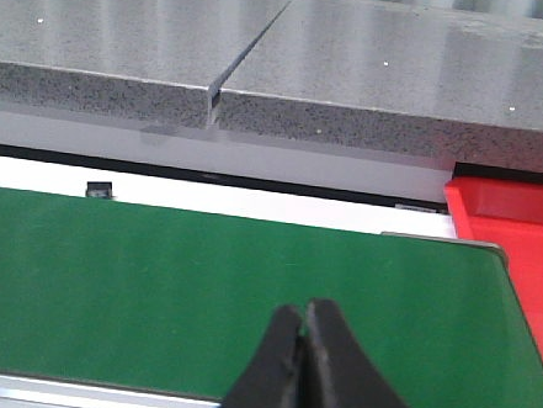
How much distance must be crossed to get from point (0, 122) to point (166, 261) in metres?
0.34

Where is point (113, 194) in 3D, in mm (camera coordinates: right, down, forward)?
(-139, -9, 544)

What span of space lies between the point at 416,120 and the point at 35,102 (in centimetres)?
34.1

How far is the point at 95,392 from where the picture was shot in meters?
0.26

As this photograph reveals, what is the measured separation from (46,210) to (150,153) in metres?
0.21

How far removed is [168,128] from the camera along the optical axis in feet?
1.84

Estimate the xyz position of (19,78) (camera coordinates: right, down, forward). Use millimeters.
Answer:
(-223, -112, 550)

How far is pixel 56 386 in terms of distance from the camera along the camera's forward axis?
0.848 feet

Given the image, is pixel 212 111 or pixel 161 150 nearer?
pixel 212 111

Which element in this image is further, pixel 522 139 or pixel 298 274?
pixel 522 139

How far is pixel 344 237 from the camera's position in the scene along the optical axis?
0.37 m

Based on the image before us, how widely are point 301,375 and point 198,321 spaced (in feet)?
0.70

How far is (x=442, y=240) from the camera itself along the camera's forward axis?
37.6 centimetres

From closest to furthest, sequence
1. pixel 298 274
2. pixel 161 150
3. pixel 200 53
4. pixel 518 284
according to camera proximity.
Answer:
pixel 298 274 → pixel 518 284 → pixel 161 150 → pixel 200 53

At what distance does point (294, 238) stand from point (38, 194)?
0.16 meters

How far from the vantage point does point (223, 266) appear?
0.34 m

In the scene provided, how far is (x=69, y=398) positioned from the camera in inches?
10.21

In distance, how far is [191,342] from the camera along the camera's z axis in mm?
282

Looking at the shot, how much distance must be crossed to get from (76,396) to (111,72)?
0.35 m

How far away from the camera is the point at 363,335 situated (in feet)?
0.97

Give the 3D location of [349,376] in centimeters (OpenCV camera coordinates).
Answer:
(1.1, 2.4, 8.6)

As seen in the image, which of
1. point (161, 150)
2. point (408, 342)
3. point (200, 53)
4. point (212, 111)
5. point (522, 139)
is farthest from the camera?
point (200, 53)

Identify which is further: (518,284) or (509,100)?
(509,100)
